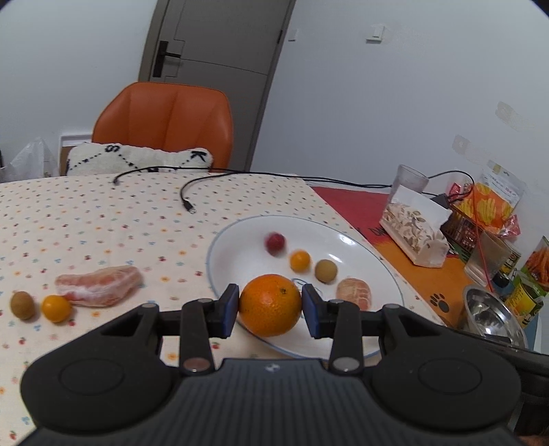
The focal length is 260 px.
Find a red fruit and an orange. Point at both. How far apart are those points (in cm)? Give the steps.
Red fruit: pixel (275, 242), depth ≈ 29.9 cm
Orange: pixel (269, 305), depth ≈ 13.3 cm
Gap in the image plane ≈ 2.6 cm
Depth gap = 29.9 - 13.3 = 16.6 cm
Total distance = √(gap in the image plane² + depth gap²) = √(2.6² + 16.6²) = 16.8 cm
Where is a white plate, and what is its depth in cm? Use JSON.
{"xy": [239, 257], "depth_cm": 26.7}
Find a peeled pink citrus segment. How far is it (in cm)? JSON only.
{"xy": [103, 287], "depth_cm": 17.9}
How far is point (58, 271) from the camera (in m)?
0.190
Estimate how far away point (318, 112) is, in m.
1.199
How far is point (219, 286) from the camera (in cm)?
20.3
